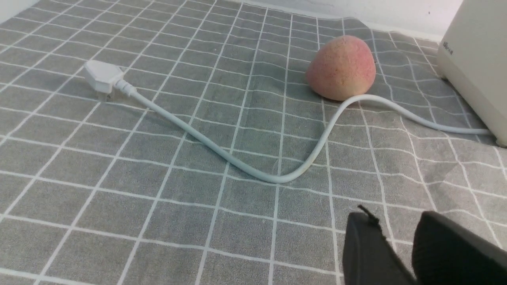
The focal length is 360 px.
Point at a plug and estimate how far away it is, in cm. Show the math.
Location: (100, 75)
Edges: (84, 69), (116, 82)
Apparent span = √((116 - 84)² + (82 - 69)²) = 35 px
Real span ≈ 3.1 cm
Distance = focal length · real span / apparent span = 360 · 3.1 / 35 = 31.9 cm
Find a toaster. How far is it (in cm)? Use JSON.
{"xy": [475, 59], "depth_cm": 46.2}
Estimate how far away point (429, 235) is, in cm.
10.4
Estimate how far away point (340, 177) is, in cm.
33.3
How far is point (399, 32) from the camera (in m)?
0.725
